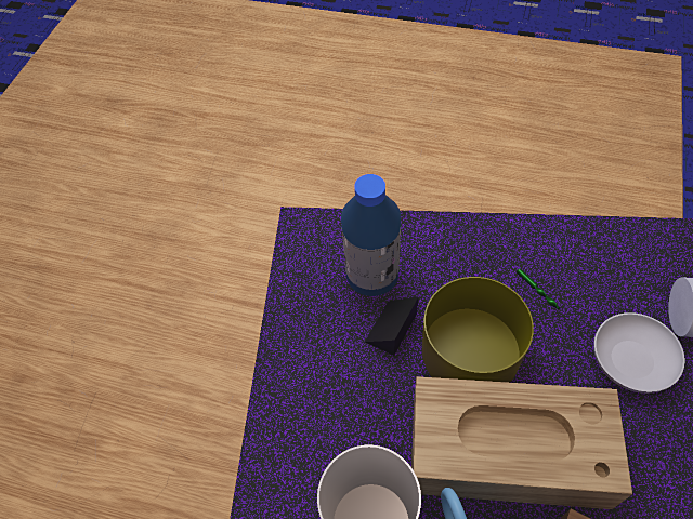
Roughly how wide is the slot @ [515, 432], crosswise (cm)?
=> 5 centimetres
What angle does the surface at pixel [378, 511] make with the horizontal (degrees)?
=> 0°
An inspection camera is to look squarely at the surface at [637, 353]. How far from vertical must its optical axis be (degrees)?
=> 0°
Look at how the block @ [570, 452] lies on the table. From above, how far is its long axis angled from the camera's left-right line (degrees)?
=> 5°
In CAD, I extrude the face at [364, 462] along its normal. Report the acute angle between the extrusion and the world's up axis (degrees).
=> 89°
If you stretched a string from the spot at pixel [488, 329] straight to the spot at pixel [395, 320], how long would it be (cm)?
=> 10 centimetres
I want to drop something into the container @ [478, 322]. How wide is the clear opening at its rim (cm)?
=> 10 centimetres
